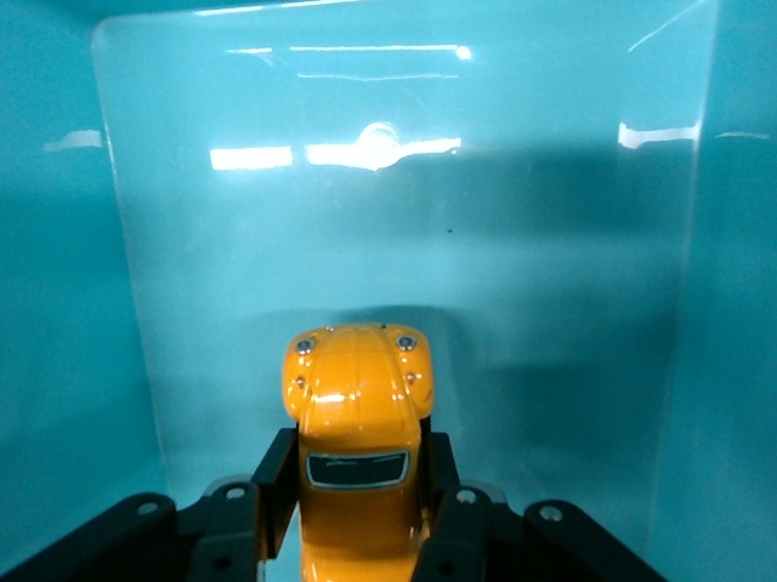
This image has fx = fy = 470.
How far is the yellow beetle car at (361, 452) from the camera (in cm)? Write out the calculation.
Actual size ≈ 3.4 cm
Edge pixels: (299, 452), (418, 452)
Size in the image = 418 − 299 = 119 px
Distance from the camera = focal length × actual size / size in the image = 470 × 3.4 / 119 = 13.4 cm
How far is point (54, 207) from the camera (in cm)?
16.3
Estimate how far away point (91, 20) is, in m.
0.170
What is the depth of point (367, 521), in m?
0.132
